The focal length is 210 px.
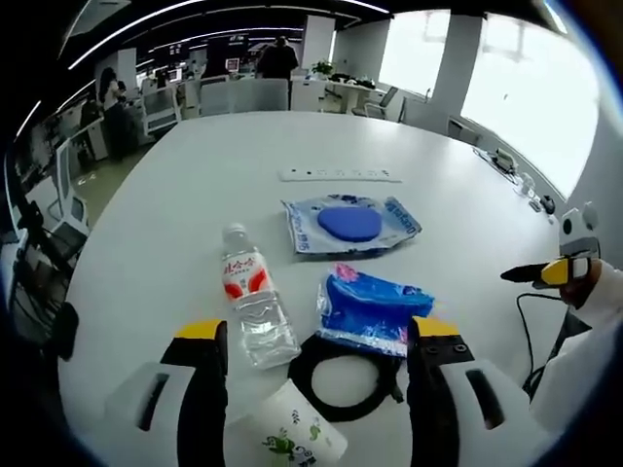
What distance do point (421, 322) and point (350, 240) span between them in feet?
0.688

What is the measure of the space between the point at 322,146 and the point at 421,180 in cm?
28.9

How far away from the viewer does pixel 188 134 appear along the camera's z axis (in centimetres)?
56.8

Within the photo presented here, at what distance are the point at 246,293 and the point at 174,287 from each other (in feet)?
0.426

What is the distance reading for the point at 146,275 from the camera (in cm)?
21.4

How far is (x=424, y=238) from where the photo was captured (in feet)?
1.101

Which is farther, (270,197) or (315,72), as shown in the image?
(315,72)

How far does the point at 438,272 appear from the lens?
0.936 ft

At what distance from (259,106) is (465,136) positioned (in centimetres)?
211.7

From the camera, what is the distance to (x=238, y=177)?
15.57 inches

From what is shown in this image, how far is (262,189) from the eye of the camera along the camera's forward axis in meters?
0.376

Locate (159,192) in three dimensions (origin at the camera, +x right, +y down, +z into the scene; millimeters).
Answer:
(-339, -84, 340)

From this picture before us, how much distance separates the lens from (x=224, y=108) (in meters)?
0.785

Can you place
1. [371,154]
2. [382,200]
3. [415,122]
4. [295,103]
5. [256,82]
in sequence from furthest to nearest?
[295,103] > [415,122] > [256,82] > [371,154] > [382,200]

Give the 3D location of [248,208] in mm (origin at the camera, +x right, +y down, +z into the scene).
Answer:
(-116, -38, 334)

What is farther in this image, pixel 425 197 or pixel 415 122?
pixel 415 122

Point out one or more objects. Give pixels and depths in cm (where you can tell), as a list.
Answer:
- blue packet (375, 306): 20.1 cm
- white power strip (339, 175): 44.1 cm
- red label (244, 276): 18.4 cm
- white table (195, 195): 34.4 cm
- blue disc (348, 224): 31.6 cm
- black cable (526, 331)

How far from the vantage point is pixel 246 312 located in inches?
6.51
